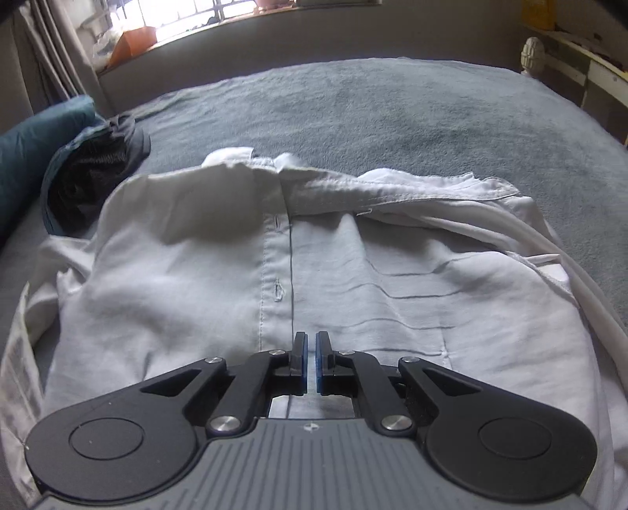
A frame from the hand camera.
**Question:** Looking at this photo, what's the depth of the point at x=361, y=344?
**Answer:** 17.5 centimeters

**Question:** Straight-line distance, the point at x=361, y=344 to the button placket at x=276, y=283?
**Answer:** 8.0 centimeters

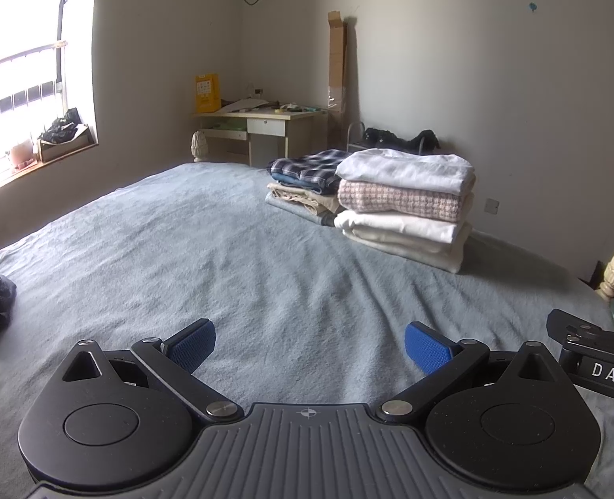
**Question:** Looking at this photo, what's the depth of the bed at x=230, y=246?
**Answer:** 68.7 centimeters

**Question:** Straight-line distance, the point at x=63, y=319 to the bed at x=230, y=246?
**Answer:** 42.8 centimeters

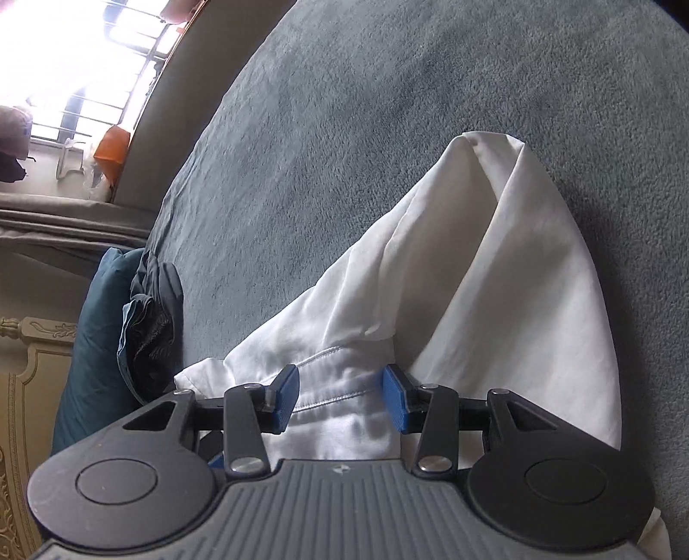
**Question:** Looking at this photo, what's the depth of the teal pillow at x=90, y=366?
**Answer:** 62.0 centimeters

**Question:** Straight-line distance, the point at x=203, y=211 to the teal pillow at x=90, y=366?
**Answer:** 54.9 centimeters

